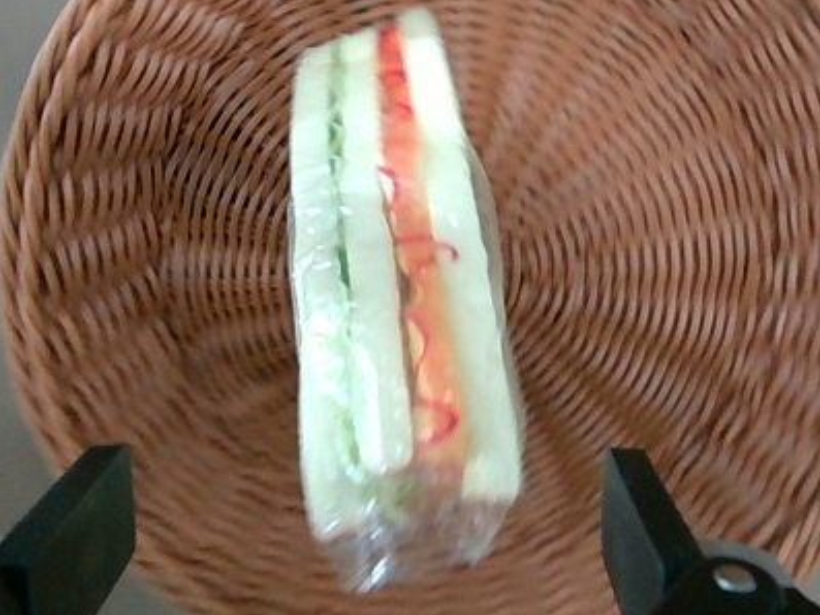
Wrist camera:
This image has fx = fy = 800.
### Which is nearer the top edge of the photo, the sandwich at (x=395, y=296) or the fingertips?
the sandwich at (x=395, y=296)

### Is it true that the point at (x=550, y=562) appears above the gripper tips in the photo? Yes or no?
no

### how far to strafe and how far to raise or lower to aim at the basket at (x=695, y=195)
104 millimeters right; 36 millimeters up

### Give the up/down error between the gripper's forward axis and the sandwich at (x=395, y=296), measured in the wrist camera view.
25 millimeters up

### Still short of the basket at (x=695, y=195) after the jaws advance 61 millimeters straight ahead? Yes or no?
yes

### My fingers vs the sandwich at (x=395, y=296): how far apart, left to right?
3 millimeters right

